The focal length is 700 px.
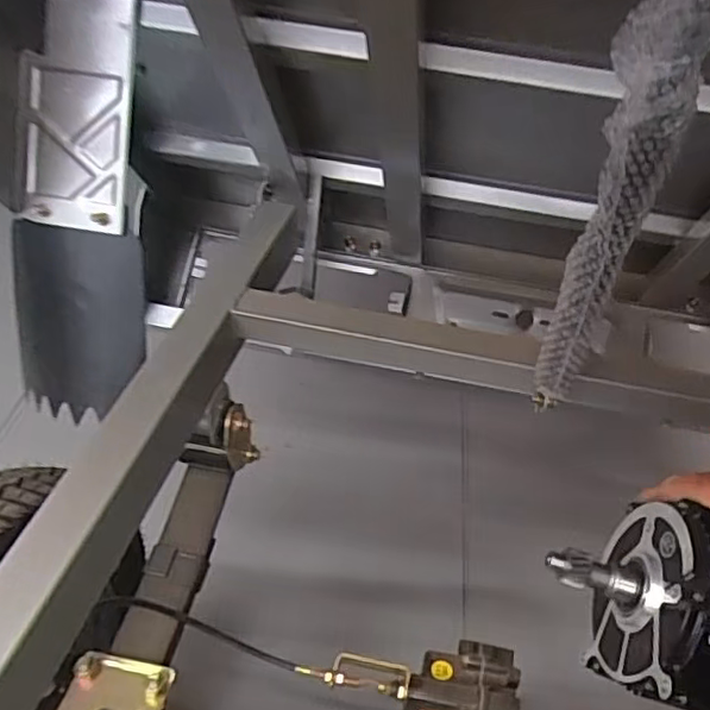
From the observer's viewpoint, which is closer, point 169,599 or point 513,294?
point 169,599

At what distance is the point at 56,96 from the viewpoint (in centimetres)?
71.3

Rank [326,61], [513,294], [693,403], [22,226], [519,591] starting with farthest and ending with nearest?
[519,591], [513,294], [22,226], [326,61], [693,403]

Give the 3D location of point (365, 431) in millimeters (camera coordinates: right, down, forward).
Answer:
(23, 153, 1396)

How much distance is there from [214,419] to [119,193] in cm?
23.7

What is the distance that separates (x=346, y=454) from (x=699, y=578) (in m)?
0.948

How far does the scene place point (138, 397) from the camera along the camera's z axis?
1.851ft

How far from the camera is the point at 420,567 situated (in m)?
1.100

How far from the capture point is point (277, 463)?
130.1 cm

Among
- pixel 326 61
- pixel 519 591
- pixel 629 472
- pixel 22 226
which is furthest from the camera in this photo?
pixel 629 472

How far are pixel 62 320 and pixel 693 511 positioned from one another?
61.0cm

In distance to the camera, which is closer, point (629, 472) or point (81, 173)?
point (81, 173)

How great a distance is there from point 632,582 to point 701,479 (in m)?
0.083

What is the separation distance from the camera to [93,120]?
698mm

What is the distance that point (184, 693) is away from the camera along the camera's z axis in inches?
36.09

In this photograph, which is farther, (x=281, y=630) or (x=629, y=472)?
(x=629, y=472)

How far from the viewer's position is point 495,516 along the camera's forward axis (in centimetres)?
119.5

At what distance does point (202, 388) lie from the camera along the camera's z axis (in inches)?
25.82

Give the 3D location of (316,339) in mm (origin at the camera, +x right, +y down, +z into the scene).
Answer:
(-34, -14, 650)

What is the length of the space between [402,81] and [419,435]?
2.698ft

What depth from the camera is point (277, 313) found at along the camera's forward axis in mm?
657

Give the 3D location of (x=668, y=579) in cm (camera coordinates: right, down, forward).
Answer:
(20.1, 14.4, 42.8)

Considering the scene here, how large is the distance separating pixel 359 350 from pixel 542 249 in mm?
429
